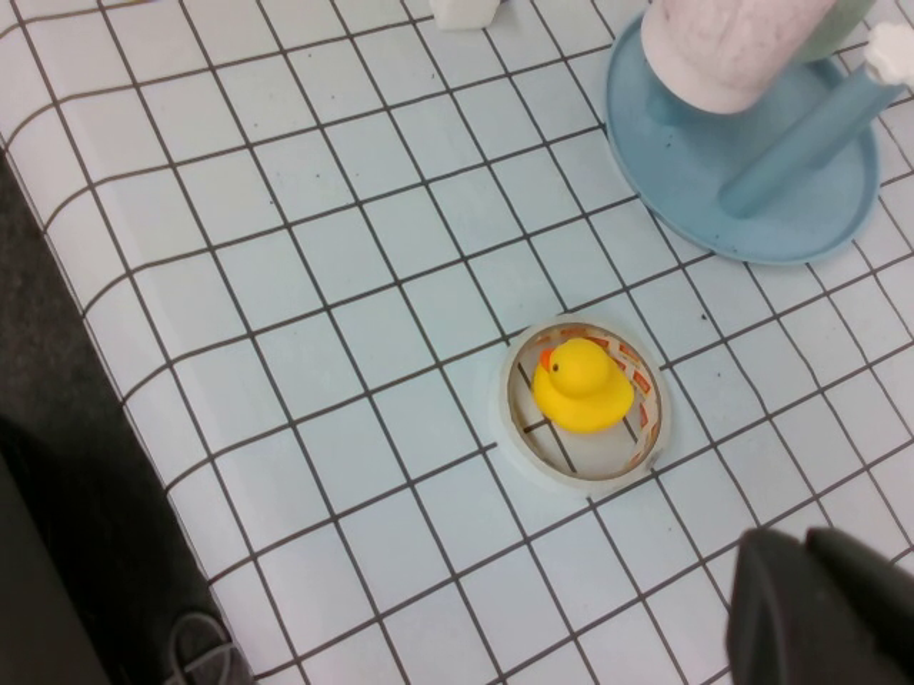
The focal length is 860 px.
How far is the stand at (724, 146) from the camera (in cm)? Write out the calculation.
True size ≈ 17.8 cm
Edges: (608, 122), (879, 180)
Size in the image = √((879 − 608)² + (180 − 122)²) = 277 px
Distance from the camera = focal length × true size / size in the image = 860 × 17.8 / 277 = 55.3 cm
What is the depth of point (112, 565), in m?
1.064
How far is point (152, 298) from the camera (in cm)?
41.1
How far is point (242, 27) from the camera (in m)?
0.471
